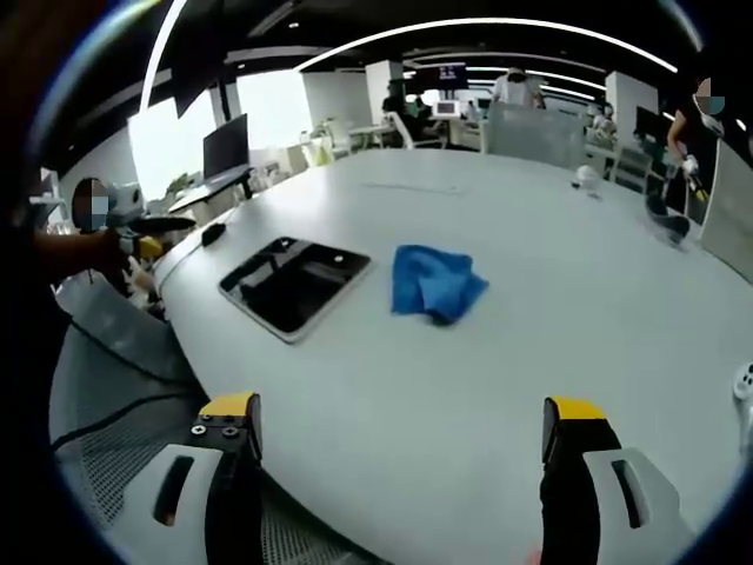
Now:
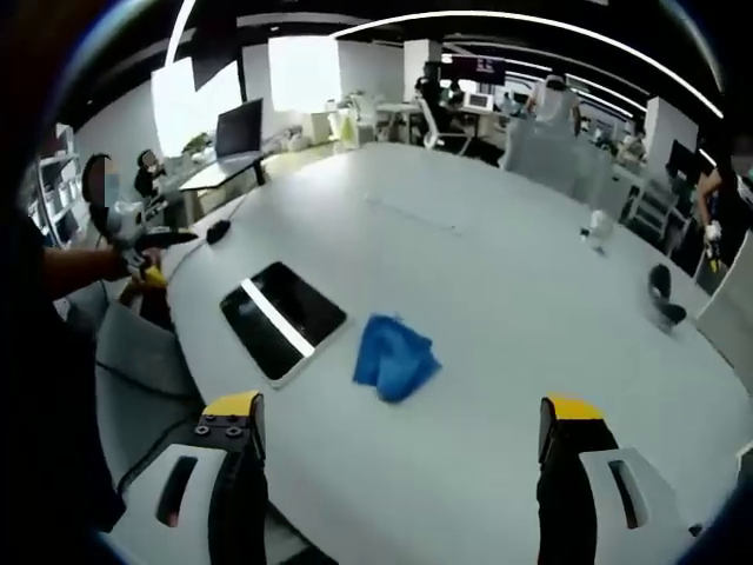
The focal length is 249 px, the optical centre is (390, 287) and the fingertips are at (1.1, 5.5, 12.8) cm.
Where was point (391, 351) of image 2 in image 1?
[430, 273]
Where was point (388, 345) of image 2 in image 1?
[426, 267]
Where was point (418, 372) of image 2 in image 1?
[466, 289]
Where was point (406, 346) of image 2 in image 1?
[445, 267]
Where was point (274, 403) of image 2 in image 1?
[294, 356]
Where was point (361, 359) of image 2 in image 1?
[398, 287]
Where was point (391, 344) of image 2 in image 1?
[428, 266]
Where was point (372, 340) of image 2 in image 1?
[406, 267]
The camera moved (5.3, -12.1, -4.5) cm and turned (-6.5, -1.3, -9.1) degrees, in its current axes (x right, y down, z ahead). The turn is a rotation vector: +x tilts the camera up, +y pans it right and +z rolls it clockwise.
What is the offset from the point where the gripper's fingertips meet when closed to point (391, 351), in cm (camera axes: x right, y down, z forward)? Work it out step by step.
Same point in image 1: (430, 273)
Lens distortion: small
With the camera's turn undone = (430, 273) rotated by (6.5, 1.3, 9.1) degrees = (440, 251)
Disparity in y = 251 - 351 = -100 px
Pixels from centre = 251 - 287 = -36 px
Depth = (focal length * move down - pixels from centre * move ahead) / disparity = (249 * (-12.1) - (-36) * (-4.5)) / (-100) = (-3012.9 - 162) / (-100) = -3174.9 / (-100) = 31.7 cm
Right of the camera: about 0.1 cm
Down from the camera: about 8.3 cm
Offset = (right, down, depth) - fingertips = (0.1, 8.3, 31.7) - (1.1, 5.5, 12.8) = (-1.0, 2.8, 18.9) cm
Would the fingertips close on that exact spot? no
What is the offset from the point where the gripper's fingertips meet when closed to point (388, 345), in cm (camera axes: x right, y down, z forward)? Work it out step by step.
Same point in image 1: (426, 267)
Lens distortion: small
With the camera's turn undone = (426, 267) rotated by (6.5, 1.3, 9.1) degrees = (437, 245)
Disparity in y = 245 - 345 = -100 px
Pixels from centre = 245 - 287 = -42 px
Depth = (focal length * move down - pixels from centre * move ahead) / disparity = (249 * (-12.1) - (-42) * (-4.5)) / (-100) = (-3012.9 - 189) / (-100) = -3201.9 / (-100) = 32.0 cm
Right of the camera = (x - centre x) * depth / focal length = (388 - 390) * 32.0 / 249 = -0.3 cm
Down from the camera = (y - centre y) * depth / focal length = (345 - 287) * 32.0 / 249 = 7.5 cm
Offset = (right, down, depth) - fingertips = (-0.3, 7.5, 32.0) - (1.1, 5.5, 12.8) = (-1.4, 2.0, 19.2) cm
Would the fingertips close on that exact spot? no
